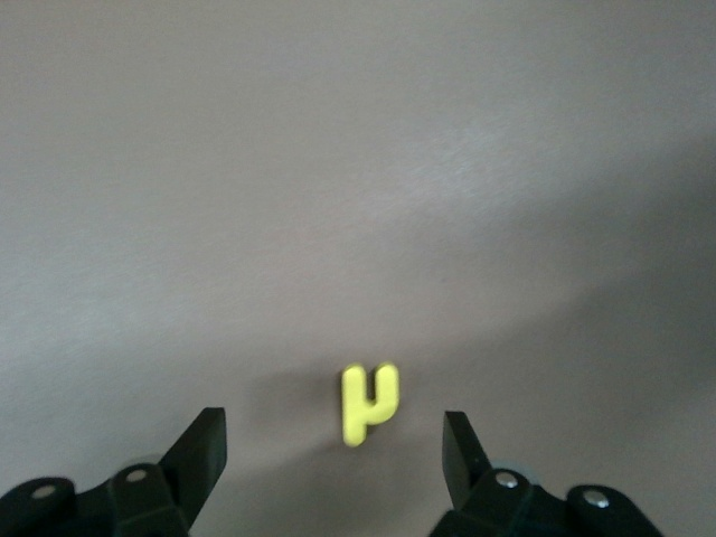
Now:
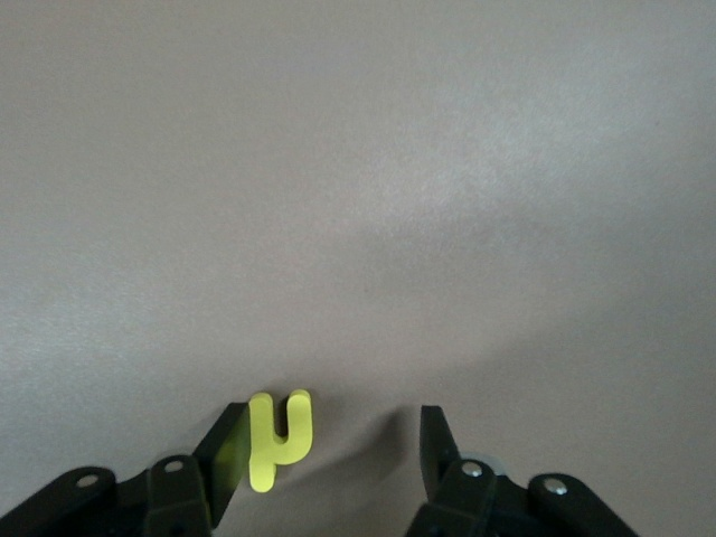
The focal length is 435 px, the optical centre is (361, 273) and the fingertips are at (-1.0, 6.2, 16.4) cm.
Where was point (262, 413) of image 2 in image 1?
[354, 381]
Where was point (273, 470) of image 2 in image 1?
[364, 429]
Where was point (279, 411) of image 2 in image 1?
[369, 379]
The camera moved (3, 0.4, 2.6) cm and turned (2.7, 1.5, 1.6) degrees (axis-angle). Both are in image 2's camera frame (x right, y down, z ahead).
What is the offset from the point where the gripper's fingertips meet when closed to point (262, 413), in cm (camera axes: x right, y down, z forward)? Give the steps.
In image 1: (354, 381)
Lens distortion: small
Without the rotation = (354, 381) rotated by (-2.7, -1.5, -1.6) degrees = (346, 403)
Parallax in x = 346 − 262 = 84 px
Pixels from centre = 346 − 361 = -15 px
Depth = (focal length × move right − pixels from centre × move ahead) / parallax = (435 × 3 − (-15) × 2.6) / 84 = (1305 − (-39)) / 84 = 1344 / 84 = 16.0 cm
Right of the camera = (x − centre x) × depth / focal length = (262 − 361) × 16.0 / 435 = -3.6 cm
Down from the camera = (y − centre y) × depth / focal length = (413 − 273) × 16.0 / 435 = 5.1 cm
From the fingertips = (right, down, depth) − fingertips = (-3.6, 5.1, 16.0) − (-1.0, 6.2, 16.4) = (-2.6, -1.1, -0.4) cm
Is that point where the fingertips would close? maybe
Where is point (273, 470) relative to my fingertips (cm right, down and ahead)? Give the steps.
In image 1: (364, 429)
Lens distortion: small
Without the rotation = (364, 429) rotated by (-2.7, -1.5, -1.6) degrees = (357, 453)
Parallax in x = 357 − 273 = 84 px
Pixels from centre = 357 − 361 = -4 px
Depth = (focal length × move right − pixels from centre × move ahead) / parallax = (435 × 3 − (-4) × 2.6) / 84 = (1305 − (-10.4)) / 84 = 1315.4 / 84 = 15.7 cm
Right of the camera = (x − centre x) × depth / focal length = (273 − 361) × 15.7 / 435 = -3.2 cm
Down from the camera = (y − centre y) × depth / focal length = (470 − 273) × 15.7 / 435 = 7.1 cm
From the fingertips = (right, down, depth) − fingertips = (-3.2, 7.1, 15.7) − (-1.0, 6.2, 16.4) = (-2.2, 0.9, -0.7) cm
Is that point where the fingertips would close? maybe
